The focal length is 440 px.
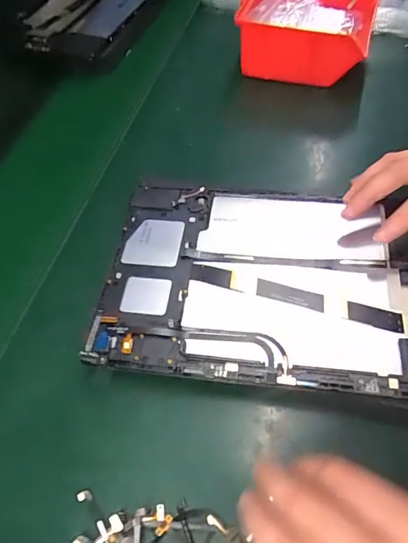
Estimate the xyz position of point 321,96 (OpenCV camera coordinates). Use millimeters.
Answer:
(124, -185, 446)

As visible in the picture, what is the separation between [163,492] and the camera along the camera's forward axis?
0.27m

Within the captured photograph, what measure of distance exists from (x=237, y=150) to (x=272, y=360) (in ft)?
0.76

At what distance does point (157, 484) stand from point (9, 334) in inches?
6.34

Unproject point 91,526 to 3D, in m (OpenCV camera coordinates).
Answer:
(-0.064, 0.145, 0.266)

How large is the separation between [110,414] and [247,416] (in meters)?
0.09

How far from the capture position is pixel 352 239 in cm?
33.9

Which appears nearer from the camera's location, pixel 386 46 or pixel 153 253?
pixel 153 253

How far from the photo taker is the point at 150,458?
28.5 centimetres

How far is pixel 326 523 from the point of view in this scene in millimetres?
189

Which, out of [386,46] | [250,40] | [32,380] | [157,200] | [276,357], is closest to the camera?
[276,357]

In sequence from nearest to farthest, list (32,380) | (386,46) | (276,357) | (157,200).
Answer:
1. (276,357)
2. (32,380)
3. (157,200)
4. (386,46)

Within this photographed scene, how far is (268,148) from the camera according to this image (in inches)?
17.04

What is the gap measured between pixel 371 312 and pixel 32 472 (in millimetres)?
236

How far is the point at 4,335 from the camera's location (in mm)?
345

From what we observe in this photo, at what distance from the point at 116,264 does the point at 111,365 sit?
76 millimetres

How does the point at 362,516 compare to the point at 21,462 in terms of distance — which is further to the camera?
the point at 21,462

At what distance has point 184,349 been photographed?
11.43 inches

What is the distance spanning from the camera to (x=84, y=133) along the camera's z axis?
0.49m

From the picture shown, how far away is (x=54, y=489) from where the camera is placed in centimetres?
27.8

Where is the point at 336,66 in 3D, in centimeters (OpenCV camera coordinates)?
(13.4, -20.7, 42.4)

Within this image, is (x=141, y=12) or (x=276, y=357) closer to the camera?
(x=276, y=357)

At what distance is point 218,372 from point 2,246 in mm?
236
